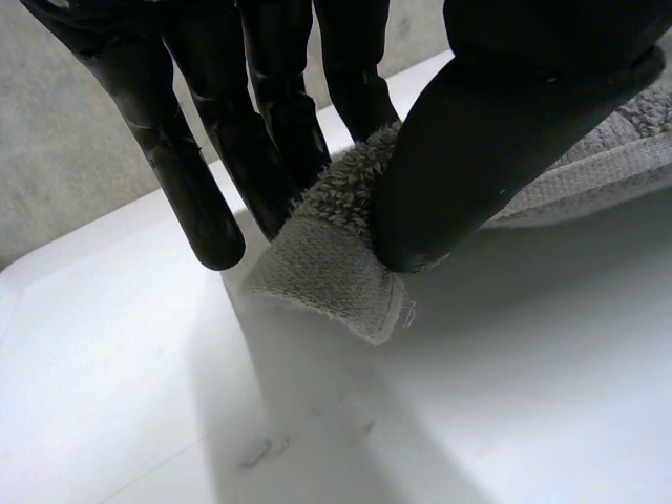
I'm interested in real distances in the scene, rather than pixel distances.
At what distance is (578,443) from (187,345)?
21.5 centimetres

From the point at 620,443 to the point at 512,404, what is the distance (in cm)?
3.5

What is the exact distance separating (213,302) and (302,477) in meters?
0.157

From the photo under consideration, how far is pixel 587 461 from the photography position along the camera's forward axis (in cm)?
13.7

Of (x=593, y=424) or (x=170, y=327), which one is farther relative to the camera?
(x=170, y=327)

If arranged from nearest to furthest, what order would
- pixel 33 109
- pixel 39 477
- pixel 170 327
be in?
pixel 39 477 → pixel 170 327 → pixel 33 109

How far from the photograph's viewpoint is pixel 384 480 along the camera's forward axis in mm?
153

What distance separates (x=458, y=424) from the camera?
160mm

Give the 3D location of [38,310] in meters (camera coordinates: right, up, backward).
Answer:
(-0.295, -0.054, -0.404)

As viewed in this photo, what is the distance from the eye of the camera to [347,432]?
17.3 centimetres

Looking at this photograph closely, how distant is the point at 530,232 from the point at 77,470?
0.275m

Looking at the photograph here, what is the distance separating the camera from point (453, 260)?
0.782 ft

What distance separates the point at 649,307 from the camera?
0.177 m

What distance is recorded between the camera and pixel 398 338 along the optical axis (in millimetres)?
206

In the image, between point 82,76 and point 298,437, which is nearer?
point 298,437

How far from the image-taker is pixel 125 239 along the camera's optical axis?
480 millimetres

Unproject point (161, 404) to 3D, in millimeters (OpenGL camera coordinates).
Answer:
(-97, -82, -226)

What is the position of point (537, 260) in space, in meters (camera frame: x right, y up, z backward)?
(0.106, -0.003, -0.218)

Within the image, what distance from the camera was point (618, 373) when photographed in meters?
0.158

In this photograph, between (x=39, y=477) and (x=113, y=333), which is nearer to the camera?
(x=39, y=477)

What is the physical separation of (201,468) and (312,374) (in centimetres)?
6.4

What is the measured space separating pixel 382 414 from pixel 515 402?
53mm

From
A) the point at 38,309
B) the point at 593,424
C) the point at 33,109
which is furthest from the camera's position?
the point at 33,109
